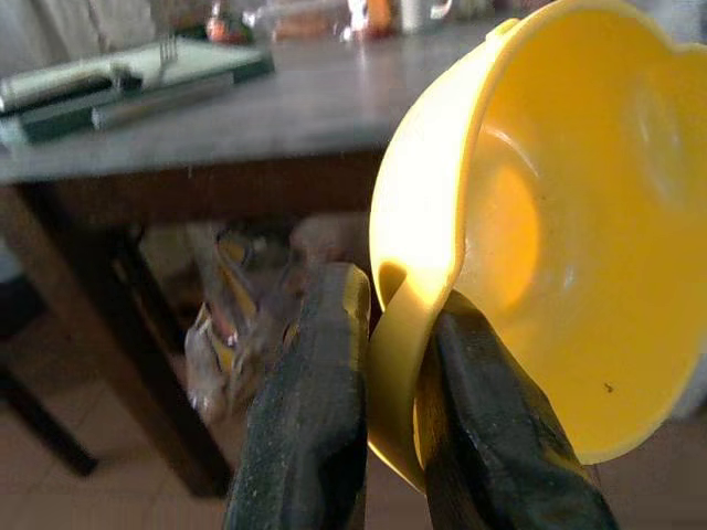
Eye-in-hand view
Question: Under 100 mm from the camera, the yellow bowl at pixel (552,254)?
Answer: no

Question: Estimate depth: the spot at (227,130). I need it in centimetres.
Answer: The depth is 37.5 cm.

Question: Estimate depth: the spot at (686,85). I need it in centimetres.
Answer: The depth is 13.3 cm.

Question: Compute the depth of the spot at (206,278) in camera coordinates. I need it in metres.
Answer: Somewhere near 1.051 m.

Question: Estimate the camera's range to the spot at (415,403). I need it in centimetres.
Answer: Depth: 7.8 cm.

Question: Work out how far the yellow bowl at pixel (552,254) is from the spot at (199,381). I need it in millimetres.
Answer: Roughly 988 mm in a straight line.

